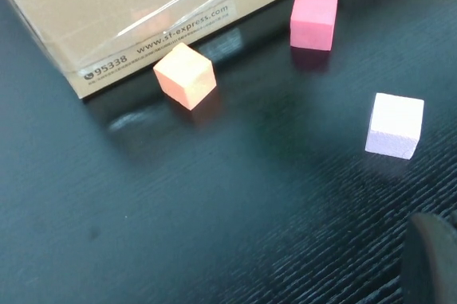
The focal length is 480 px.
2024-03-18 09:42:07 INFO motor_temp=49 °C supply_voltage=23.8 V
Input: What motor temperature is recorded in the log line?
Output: The recorded motor temperature is 49 °C.
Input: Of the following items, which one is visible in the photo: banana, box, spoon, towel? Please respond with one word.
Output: Box
Input: Tell me if the pale cube at pixel (394, 125) would slide into a 20mm opening without touching the sides. Return a boolean.
Output: false
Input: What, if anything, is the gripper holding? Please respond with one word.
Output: Nothing
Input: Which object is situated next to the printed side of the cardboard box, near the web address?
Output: An orange cube is situated next to the printed side of the cardboard box.
